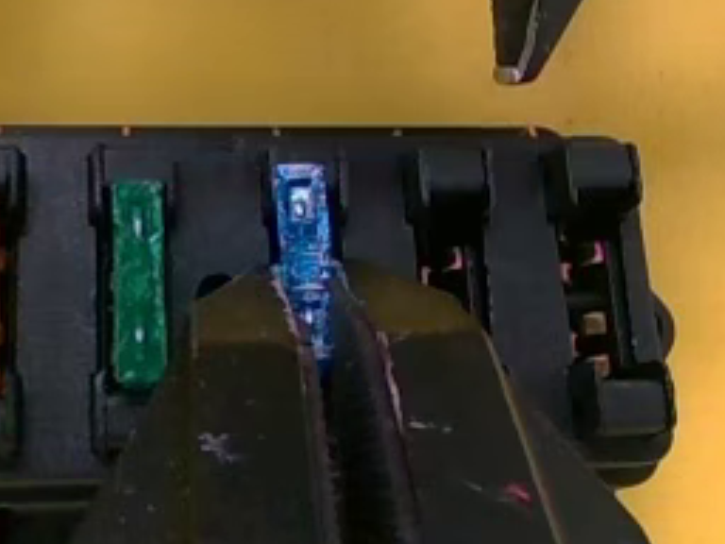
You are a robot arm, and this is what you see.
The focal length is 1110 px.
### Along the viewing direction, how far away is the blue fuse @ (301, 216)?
10.6 centimeters from the camera.

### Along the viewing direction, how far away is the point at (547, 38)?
13.5 centimeters from the camera.

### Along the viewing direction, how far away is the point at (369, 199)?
12.6 centimeters from the camera.

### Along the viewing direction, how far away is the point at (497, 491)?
6.9 centimeters from the camera.

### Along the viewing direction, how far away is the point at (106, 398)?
11.3 centimeters from the camera.

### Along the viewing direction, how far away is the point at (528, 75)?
13.9 centimeters from the camera.

